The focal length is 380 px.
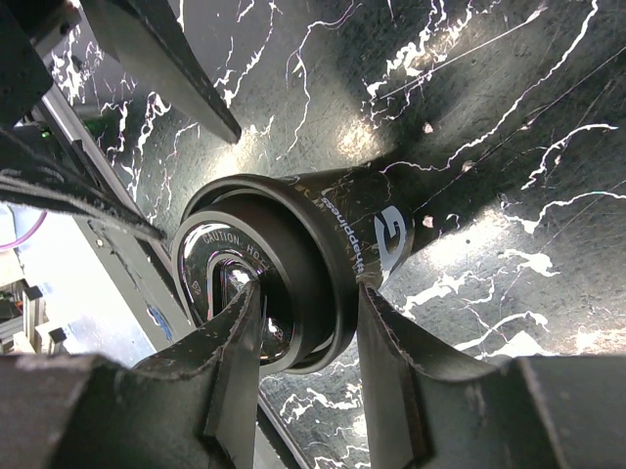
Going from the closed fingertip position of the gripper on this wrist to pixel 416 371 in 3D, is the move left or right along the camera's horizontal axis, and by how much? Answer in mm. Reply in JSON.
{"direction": "right", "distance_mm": 19}

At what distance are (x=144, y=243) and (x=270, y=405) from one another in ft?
0.74

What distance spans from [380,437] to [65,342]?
3.040 feet

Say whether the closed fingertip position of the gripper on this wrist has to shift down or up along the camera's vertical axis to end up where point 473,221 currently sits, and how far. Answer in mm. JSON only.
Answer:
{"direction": "up", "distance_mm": 28}

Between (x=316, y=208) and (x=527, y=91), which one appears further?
(x=527, y=91)

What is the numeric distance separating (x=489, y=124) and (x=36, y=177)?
18.0 centimetres

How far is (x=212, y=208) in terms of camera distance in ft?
0.47

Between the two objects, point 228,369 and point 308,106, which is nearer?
point 228,369

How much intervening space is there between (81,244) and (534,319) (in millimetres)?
573

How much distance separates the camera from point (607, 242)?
0.16m

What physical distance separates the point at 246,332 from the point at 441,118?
0.470 ft

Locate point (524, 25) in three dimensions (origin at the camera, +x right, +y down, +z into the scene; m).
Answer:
(0.084, -0.086, 0.153)

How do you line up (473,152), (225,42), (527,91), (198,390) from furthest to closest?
1. (225,42)
2. (473,152)
3. (527,91)
4. (198,390)

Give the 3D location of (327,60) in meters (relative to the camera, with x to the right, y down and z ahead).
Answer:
(0.006, -0.100, 0.213)

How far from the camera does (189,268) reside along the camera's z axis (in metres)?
0.16

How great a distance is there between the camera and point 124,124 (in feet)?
1.22

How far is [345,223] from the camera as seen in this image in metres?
0.15

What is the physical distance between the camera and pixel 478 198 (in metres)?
0.19

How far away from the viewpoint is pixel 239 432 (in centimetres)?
8.5

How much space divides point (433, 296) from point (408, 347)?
0.475ft

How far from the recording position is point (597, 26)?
14.0 cm

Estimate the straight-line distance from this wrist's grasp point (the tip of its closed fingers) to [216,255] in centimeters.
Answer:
3.9

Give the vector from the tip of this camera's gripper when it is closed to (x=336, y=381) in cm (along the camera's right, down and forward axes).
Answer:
(1.7, 9.2, 15.0)

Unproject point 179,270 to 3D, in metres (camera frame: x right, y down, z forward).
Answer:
(-0.059, 0.013, 0.164)

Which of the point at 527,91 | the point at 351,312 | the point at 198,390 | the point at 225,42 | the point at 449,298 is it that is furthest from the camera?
the point at 225,42

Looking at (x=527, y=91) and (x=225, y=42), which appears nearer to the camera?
(x=527, y=91)

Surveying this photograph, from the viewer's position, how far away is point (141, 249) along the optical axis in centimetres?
43.2
